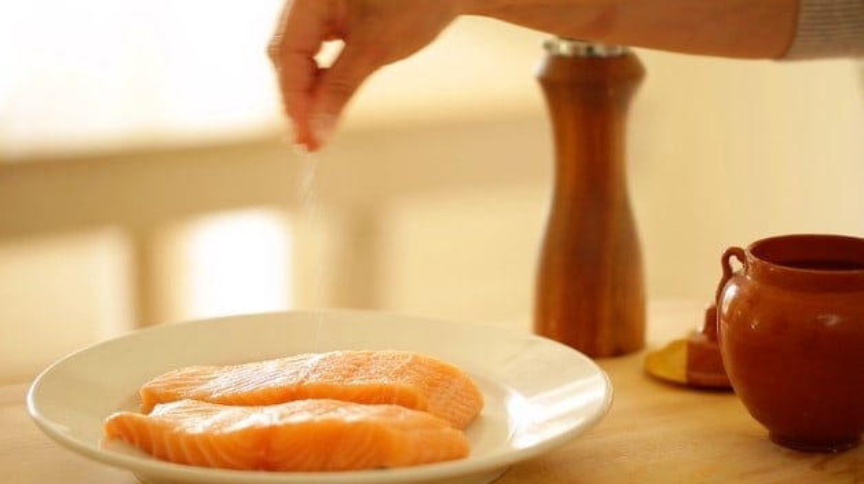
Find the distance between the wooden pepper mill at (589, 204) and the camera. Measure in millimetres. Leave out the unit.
1124

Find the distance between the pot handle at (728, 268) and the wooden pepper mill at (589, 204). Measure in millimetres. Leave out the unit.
148

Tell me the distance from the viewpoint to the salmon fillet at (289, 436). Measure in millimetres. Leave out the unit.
879

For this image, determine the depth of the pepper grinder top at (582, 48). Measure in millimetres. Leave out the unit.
1115

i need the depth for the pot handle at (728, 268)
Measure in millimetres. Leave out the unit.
990

